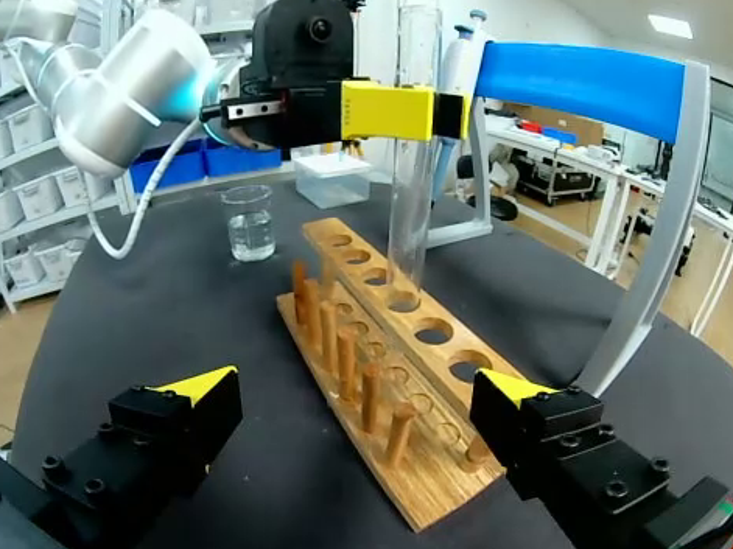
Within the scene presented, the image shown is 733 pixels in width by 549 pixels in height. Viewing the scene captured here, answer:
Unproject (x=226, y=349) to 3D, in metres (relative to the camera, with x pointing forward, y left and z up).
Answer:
(0.268, 0.124, -0.067)

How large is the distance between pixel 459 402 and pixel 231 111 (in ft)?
0.612

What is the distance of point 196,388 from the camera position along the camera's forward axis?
8.1cm

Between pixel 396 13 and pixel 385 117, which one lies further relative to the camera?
pixel 396 13

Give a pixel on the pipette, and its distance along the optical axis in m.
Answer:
(461, 58), 0.269 m

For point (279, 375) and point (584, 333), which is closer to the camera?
point (279, 375)

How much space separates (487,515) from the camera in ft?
0.485

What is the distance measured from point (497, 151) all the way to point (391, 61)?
4.792 ft

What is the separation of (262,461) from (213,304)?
0.624 ft

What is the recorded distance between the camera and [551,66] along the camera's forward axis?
8.34 inches

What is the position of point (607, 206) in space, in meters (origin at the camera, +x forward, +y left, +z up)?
(1.354, -1.268, 0.338)

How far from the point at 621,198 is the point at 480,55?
1.604 m

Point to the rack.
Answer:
(383, 360)

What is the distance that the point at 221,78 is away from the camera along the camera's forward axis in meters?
0.229

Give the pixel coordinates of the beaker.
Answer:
[251,221]

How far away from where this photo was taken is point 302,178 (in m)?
0.583

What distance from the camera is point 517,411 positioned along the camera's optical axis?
0.252ft

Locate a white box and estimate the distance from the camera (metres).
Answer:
[332,174], 0.524 metres

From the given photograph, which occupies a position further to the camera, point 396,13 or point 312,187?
point 396,13

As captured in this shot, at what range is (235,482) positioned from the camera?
165 millimetres

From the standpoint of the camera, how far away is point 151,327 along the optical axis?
0.282 metres
